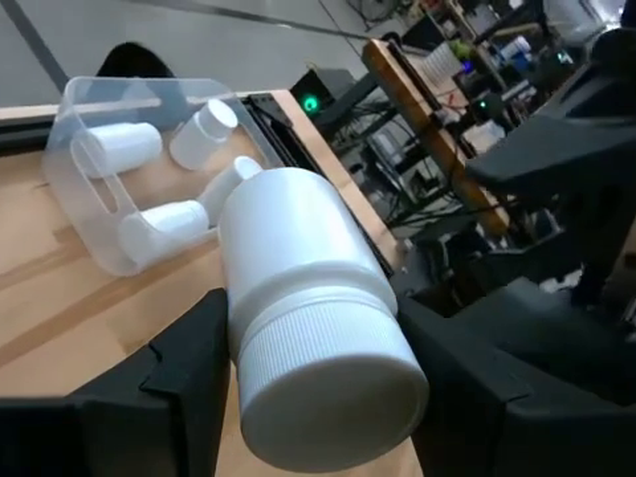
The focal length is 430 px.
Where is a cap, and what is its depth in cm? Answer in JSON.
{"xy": [331, 376], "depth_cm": 7.5}
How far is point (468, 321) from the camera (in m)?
0.172
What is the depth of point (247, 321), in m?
0.089
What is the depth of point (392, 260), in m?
0.695
